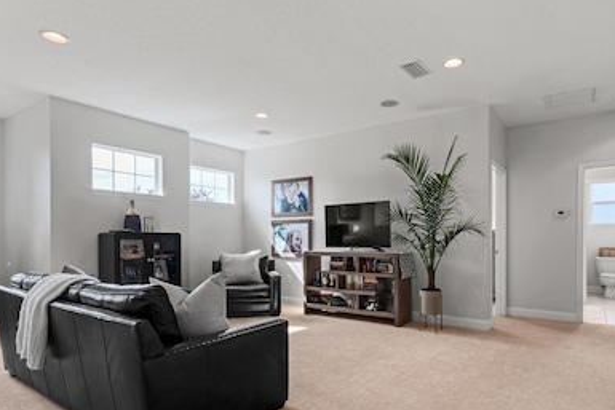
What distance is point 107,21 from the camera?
121 inches

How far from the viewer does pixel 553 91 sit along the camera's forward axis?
4.09 metres

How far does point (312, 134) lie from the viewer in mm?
6076

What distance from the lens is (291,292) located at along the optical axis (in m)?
6.44

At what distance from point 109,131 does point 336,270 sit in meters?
3.33

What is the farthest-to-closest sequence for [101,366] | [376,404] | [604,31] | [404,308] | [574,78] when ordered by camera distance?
[404,308], [574,78], [604,31], [376,404], [101,366]

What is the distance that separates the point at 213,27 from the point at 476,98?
2.85 metres

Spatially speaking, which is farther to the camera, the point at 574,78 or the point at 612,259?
the point at 612,259

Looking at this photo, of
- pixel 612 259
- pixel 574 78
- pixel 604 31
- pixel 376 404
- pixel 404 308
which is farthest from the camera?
pixel 612 259

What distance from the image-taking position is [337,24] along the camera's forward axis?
298 centimetres

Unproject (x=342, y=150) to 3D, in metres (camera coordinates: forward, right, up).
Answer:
(5.93, 0.56, 0.76)

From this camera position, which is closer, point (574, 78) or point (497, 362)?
point (497, 362)

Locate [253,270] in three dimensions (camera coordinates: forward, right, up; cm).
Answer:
(571, -74, -97)

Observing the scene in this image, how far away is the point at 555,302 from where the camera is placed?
15.7ft

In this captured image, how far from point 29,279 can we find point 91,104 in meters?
2.69

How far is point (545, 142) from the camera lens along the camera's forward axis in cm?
512

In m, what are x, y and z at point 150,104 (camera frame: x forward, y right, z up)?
(4.91, -1.76, 1.12)

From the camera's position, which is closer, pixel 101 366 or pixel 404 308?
pixel 101 366

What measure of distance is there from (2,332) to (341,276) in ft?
11.6

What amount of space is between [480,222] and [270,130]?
311 cm

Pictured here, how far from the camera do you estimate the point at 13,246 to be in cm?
530

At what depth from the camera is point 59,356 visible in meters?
2.39
